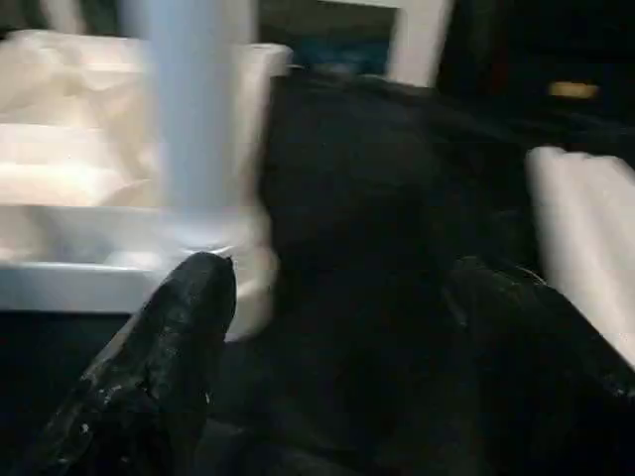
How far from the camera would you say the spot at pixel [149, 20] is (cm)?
13.9 centimeters
